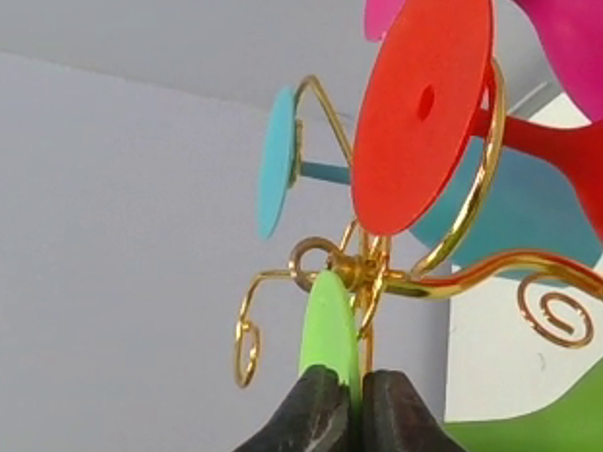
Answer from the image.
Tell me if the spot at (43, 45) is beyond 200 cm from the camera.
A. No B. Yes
A
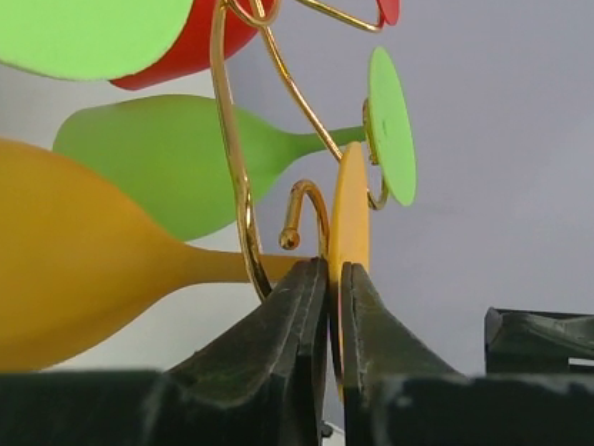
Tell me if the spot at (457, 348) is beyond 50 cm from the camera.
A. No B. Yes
B
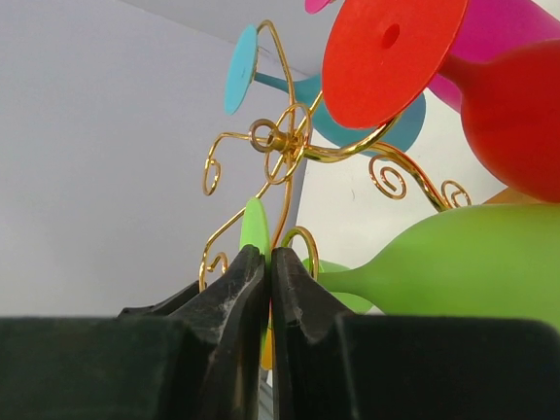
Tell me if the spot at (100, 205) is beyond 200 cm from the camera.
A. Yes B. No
B
